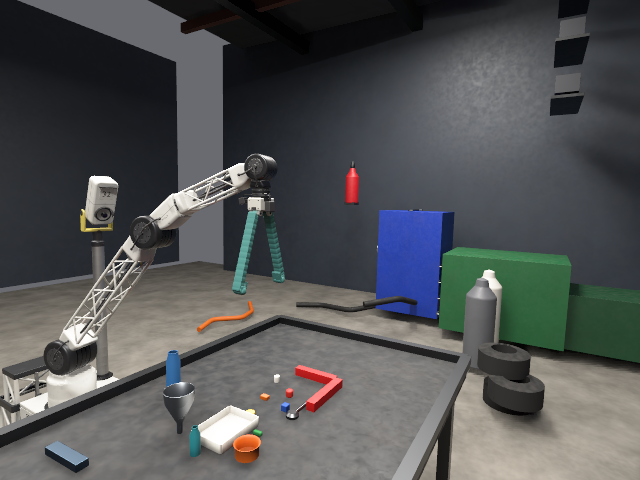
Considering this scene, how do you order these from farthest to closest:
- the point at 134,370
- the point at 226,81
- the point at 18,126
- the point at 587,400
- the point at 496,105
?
the point at 226,81, the point at 18,126, the point at 496,105, the point at 134,370, the point at 587,400

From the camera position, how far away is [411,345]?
1725 millimetres

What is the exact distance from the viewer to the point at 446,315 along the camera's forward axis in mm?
4251

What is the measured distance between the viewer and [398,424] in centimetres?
116.9

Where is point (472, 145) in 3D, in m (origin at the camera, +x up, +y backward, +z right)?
(1.354, -5.433, 2.186)

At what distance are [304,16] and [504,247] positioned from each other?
470.4 centimetres

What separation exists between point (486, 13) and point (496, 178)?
2.26 metres

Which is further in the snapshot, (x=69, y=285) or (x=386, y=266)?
(x=69, y=285)

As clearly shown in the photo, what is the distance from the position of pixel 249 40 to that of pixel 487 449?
7.23m

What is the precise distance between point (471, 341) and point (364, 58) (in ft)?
15.68

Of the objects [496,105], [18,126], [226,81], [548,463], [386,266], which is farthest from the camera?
[226,81]

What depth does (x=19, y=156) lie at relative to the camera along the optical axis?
6228mm

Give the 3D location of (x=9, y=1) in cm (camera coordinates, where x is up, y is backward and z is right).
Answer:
(375.5, -596.8, -488.9)

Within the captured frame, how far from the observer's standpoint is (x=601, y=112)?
183.42 inches

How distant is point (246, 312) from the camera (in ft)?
15.94

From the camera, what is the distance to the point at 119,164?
25.234 feet

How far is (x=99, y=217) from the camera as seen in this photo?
1.76 meters

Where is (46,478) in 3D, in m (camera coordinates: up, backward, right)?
(-0.575, -0.913, -0.659)

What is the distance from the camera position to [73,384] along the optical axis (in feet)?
5.24

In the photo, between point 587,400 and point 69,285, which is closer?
point 587,400

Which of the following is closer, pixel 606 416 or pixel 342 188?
pixel 606 416

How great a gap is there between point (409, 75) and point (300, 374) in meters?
5.50

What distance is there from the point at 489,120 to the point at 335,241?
3035 mm
